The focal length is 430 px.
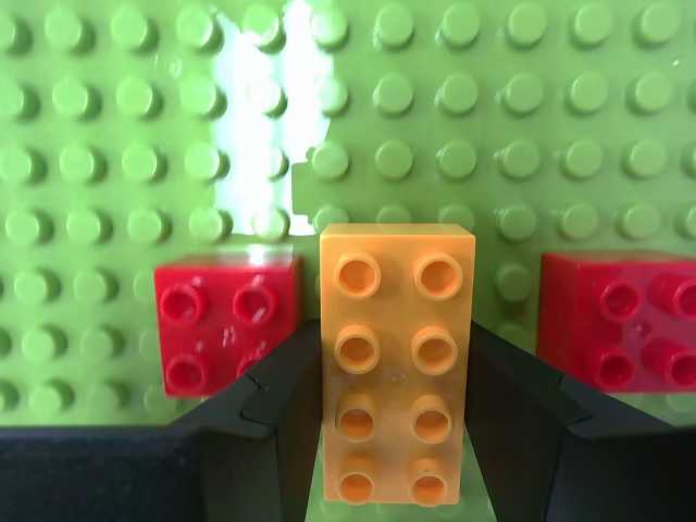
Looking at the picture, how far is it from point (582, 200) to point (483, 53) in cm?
4.6

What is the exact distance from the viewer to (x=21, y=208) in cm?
11.4

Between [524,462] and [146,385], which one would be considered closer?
[524,462]

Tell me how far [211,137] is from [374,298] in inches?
2.42

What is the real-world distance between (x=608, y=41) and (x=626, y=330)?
0.071 metres

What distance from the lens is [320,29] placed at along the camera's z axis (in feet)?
0.345

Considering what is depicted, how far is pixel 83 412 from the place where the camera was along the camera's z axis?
0.124 metres

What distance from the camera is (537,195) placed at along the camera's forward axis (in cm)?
11.2

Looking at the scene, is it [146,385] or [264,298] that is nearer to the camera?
[264,298]

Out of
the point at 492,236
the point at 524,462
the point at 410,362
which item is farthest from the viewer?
the point at 492,236

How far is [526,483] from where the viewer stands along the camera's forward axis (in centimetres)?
6.9

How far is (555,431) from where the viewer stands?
2.42 inches

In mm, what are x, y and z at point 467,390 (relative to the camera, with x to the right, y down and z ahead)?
(24, 28, 93)

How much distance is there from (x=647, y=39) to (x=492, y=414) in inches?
3.86

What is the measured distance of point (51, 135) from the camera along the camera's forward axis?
0.365 feet

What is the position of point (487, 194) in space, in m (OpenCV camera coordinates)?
(0.034, -0.017, 0.112)

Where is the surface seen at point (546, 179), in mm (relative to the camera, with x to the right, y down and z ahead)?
(50, -21, 111)

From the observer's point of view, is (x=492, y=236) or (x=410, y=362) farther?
(x=492, y=236)

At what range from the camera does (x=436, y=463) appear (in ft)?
0.319

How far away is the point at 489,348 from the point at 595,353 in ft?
0.102

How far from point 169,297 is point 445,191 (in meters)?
0.072

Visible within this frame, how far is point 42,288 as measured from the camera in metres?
0.116

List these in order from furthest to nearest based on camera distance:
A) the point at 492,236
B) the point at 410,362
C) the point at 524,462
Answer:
1. the point at 492,236
2. the point at 410,362
3. the point at 524,462
